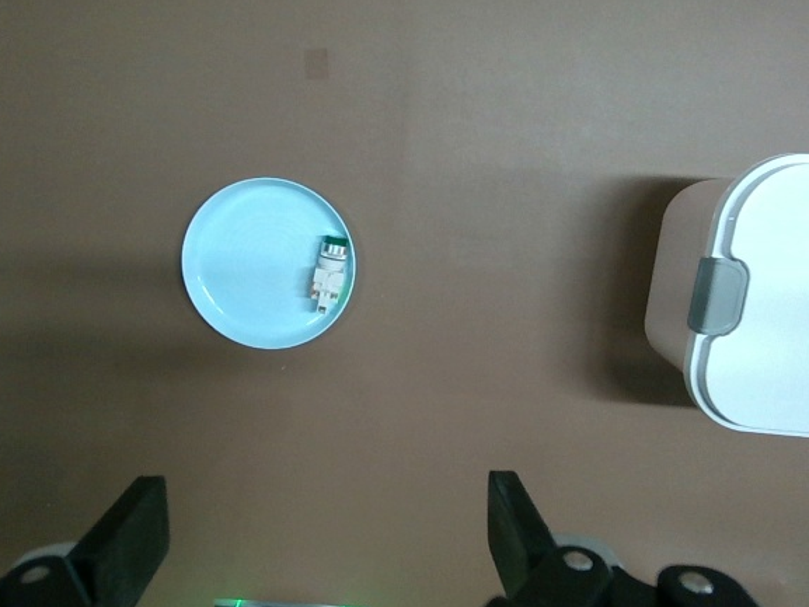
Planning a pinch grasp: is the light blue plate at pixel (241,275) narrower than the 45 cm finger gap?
Yes.
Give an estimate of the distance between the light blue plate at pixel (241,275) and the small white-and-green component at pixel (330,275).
10.4 cm.
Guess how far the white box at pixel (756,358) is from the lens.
45.3 cm.
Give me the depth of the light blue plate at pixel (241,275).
59.5 cm.
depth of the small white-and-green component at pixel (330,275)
56.1 cm.
